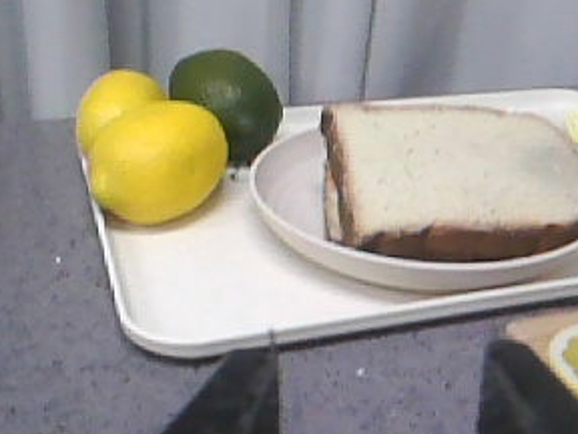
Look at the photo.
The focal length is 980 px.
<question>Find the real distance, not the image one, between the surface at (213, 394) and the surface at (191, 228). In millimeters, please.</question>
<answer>I'd say 447 millimeters.</answer>
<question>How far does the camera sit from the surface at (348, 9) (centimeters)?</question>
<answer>Approximately 71.8 centimeters.</answer>
